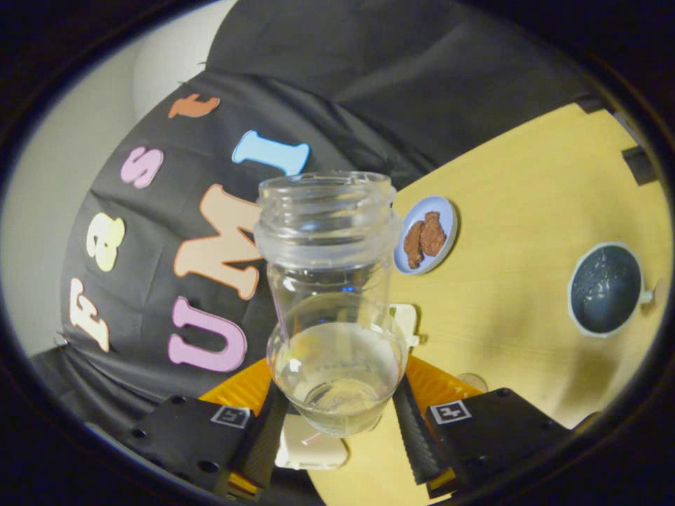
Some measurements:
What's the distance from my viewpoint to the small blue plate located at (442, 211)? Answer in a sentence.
The small blue plate located at (442, 211) sits about 44.9 centimetres away.
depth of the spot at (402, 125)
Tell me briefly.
81.7 centimetres or so.
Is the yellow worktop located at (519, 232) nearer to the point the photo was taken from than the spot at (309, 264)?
no
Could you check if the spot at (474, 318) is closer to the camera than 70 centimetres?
yes
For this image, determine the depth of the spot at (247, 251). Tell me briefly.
Roughly 67.2 centimetres from the viewpoint.
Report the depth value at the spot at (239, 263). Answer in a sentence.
It's 66.2 centimetres away.
